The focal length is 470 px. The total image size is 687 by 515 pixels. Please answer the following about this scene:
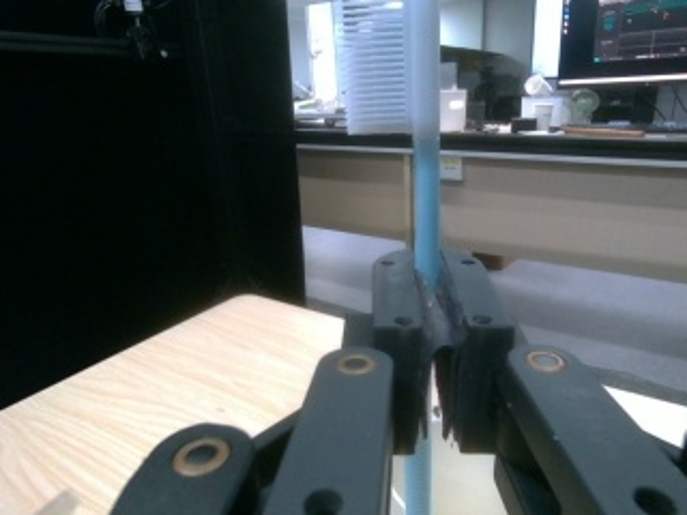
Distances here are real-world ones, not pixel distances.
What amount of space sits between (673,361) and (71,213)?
172.5cm

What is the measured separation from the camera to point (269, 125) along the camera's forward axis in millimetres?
1300

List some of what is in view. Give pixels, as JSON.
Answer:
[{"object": "thin light-blue stick", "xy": [421, 194]}]

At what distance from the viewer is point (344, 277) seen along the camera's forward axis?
2.211m

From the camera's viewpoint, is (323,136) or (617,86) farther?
(617,86)

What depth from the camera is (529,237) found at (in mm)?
1419

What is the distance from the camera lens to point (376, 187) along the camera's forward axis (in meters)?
1.674

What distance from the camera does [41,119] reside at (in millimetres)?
1053

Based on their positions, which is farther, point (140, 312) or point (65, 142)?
point (140, 312)

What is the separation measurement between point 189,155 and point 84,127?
286 millimetres

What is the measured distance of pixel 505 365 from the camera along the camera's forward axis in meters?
0.071

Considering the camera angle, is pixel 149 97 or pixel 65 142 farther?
pixel 149 97

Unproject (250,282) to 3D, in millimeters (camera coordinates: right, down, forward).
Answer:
(-290, 78, 1502)

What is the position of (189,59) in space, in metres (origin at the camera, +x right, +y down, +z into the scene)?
(-0.400, -0.522, 1.257)

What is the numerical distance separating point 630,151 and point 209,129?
104.6 centimetres

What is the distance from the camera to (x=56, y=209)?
1.097 m

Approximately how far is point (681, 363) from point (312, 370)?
1406mm

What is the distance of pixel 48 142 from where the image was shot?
1069 mm
